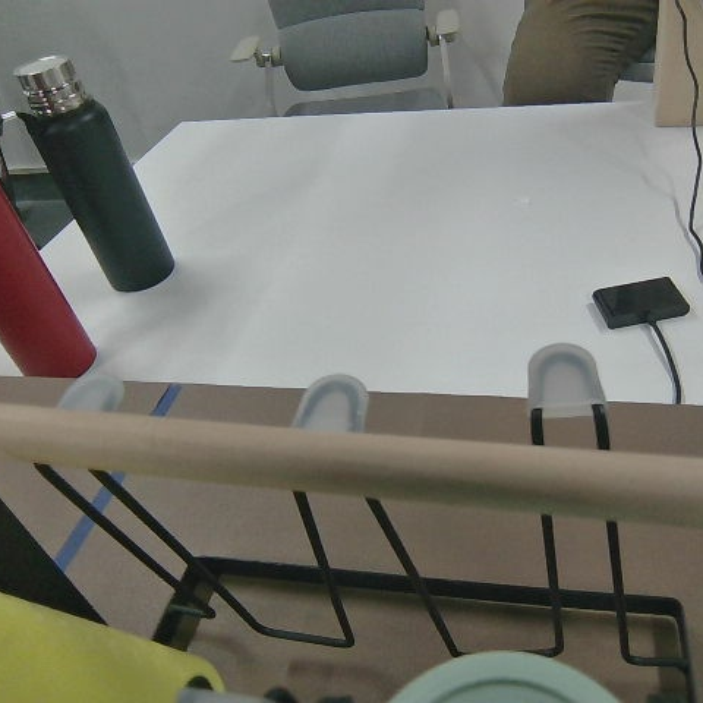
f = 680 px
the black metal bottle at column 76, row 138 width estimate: 6.8 centimeters
